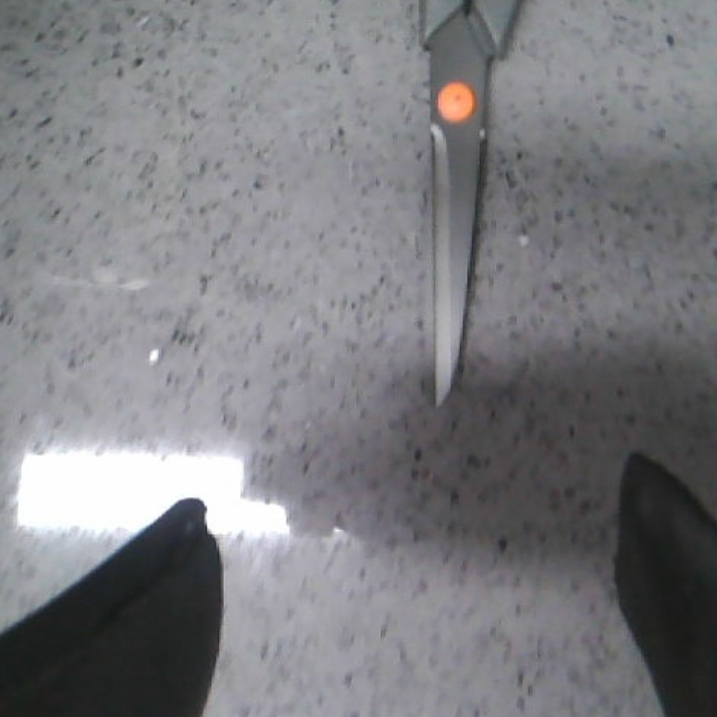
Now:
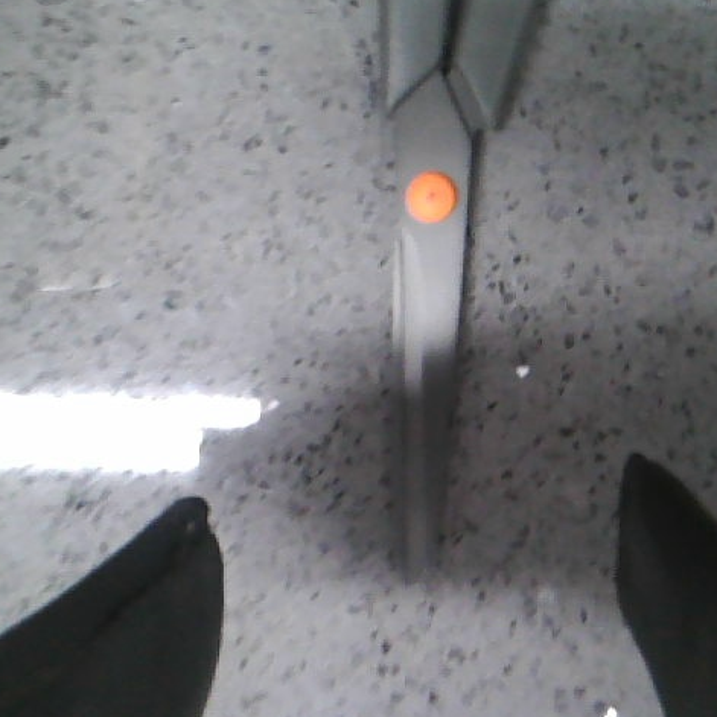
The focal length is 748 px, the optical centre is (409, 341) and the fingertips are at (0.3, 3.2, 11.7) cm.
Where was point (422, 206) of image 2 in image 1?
[450, 106]
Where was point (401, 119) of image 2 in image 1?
[435, 47]
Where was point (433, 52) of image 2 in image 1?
out of view
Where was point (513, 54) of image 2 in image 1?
[515, 1]
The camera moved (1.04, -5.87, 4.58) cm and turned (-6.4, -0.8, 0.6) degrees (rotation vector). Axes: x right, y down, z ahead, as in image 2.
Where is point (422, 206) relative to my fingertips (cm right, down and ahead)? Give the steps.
Match in image 1: (450, 106)
Lens distortion: small
Corrected for the turn = (450, 106) rotated by (6.4, 0.8, -0.6) degrees = (459, 10)
Disparity in y = 10 - 206 = -196 px
Pixels from centre = 10 - 341 = -331 px
Depth = (focal length · move down - pixels from centre · move ahead) / disparity = (748 · (-5.87) - (-331) · 4.58) / (-196) = (-4390.76 - (-1515.98)) / (-196) = -2874.78 / (-196) = 14.7 cm
Right of the camera = (x - centre x) · depth / focal length = (422 - 409) · 14.7 / 748 = 0.3 cm
Down from the camera = (y - centre y) · depth / focal length = (206 - 341) · 14.7 / 748 = -2.7 cm
Offset = (right, down, depth) - fingertips = (0.3, -2.7, 14.7) - (0.3, 3.2, 11.7) = (0.0, -5.9, 3.0) cm
Between the fingers? no
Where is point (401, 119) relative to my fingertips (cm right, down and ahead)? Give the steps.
Match in image 1: (435, 47)
Lens distortion: small
Corrected for the turn = (435, 47) rotated by (6.4, 0.8, -0.6) degrees = (443, -55)
Disparity in y = -55 - 119 = -174 px
Pixels from centre = -55 - 341 = -396 px
Depth = (focal length · move down - pixels from centre · move ahead) / disparity = (748 · (-5.87) - (-396) · 4.58) / (-174) = (-4390.76 - (-1813.68)) / (-174) = -2577.08 / (-174) = 14.8 cm
Right of the camera = (x - centre x) · depth / focal length = (401 - 409) · 14.8 / 748 = -0.2 cm
Down from the camera = (y - centre y) · depth / focal length = (119 - 341) · 14.8 / 748 = -4.4 cm
Offset = (right, down, depth) - fingertips = (-0.2, -4.4, 14.8) - (0.3, 3.2, 11.7) = (-0.5, -7.6, 3.1) cm
Between the fingers? no
